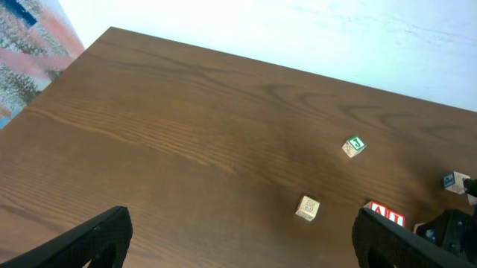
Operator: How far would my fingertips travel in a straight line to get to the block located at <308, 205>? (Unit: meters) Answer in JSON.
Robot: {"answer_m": 0.366}
